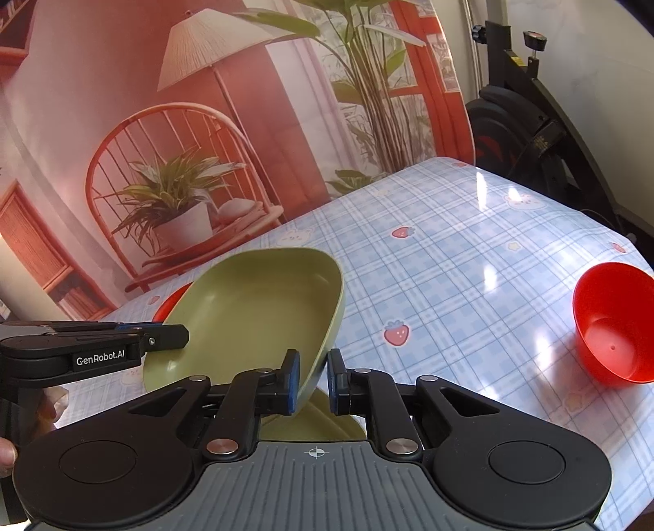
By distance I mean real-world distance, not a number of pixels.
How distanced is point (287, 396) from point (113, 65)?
27.60 inches

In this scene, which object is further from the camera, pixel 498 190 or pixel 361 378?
pixel 498 190

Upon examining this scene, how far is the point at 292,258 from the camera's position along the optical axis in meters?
0.216

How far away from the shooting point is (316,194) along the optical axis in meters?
0.701

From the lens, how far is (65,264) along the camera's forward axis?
626 millimetres

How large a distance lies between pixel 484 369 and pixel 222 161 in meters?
0.611

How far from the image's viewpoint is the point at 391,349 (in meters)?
0.280

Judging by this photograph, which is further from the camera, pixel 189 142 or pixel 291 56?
pixel 189 142

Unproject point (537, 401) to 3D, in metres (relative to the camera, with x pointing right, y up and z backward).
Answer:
(0.177, -0.092, -0.185)

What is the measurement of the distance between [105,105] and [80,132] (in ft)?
0.282

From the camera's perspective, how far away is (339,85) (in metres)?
0.547

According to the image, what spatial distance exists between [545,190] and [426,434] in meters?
0.778

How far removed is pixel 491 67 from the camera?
52.7 centimetres

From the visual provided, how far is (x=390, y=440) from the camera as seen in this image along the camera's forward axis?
2.29 inches

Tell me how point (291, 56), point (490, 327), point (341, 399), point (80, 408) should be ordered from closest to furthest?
point (341, 399)
point (490, 327)
point (80, 408)
point (291, 56)

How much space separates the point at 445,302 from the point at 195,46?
623mm

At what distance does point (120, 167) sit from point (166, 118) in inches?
5.97

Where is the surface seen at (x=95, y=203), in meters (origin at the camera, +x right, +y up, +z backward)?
(-0.523, 0.195, -0.564)

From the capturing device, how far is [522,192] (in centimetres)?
37.4

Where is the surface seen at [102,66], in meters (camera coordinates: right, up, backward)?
(-0.440, 0.452, -0.385)

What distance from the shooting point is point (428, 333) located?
0.275 meters

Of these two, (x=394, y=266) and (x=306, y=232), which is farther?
(x=306, y=232)

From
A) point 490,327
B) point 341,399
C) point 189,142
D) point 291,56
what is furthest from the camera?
point 189,142
